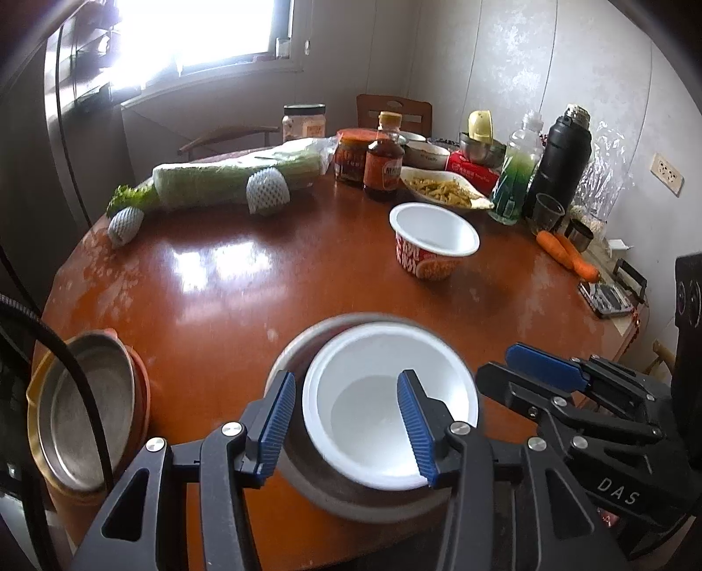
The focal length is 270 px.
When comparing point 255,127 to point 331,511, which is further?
point 255,127

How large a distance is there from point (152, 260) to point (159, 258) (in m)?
0.012

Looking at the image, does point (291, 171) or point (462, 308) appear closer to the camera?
point (462, 308)

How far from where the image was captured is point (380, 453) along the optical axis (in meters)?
0.160

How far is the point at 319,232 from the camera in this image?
0.354m

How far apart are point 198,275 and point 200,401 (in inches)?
6.22

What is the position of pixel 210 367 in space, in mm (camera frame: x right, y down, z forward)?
(-121, 53, 210)

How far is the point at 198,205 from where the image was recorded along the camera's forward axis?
374 millimetres

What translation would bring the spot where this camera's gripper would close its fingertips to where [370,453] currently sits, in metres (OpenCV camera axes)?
(0.015, 0.063, 0.029)

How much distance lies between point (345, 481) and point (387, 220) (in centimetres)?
35.3

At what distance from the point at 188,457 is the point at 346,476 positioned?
9.6cm

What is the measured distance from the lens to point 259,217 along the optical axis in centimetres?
37.2

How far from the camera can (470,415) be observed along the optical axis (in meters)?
0.144

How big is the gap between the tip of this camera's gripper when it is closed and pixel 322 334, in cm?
6.4

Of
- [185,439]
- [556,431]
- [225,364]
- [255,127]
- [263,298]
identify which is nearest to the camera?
[556,431]

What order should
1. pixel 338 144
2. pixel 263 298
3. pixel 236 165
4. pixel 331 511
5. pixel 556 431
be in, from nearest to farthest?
pixel 556 431 < pixel 331 511 < pixel 263 298 < pixel 236 165 < pixel 338 144

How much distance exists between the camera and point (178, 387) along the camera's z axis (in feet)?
0.630

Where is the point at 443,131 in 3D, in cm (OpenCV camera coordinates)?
(48.0, -88.7, 109.3)

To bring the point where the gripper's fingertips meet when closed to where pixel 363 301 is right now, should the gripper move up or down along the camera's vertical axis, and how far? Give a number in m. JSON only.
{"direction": "up", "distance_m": 0.040}

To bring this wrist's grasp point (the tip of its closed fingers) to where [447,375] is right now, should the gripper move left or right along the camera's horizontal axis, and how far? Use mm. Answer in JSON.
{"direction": "right", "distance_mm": 67}

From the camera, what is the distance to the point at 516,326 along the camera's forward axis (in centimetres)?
27.2

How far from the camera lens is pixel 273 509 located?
0.142m

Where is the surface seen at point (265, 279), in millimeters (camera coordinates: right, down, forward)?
(-92, -31, 287)

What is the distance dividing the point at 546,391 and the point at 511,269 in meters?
0.304

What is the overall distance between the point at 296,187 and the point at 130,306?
312 millimetres

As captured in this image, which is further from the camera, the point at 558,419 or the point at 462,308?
the point at 462,308

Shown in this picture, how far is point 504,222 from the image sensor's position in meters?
0.435
